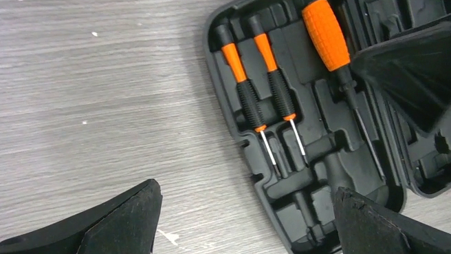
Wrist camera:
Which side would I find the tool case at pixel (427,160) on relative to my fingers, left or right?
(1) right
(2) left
1
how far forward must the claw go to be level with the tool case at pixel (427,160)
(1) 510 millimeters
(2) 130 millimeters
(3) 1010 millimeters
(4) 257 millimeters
2
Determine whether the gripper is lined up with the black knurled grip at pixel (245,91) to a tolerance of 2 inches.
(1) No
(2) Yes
2
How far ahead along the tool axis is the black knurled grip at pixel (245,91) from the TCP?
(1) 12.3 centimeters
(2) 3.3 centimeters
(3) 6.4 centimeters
1
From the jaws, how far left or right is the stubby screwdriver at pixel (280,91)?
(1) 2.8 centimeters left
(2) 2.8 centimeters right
2
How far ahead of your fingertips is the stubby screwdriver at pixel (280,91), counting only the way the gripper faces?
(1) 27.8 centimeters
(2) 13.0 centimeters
2
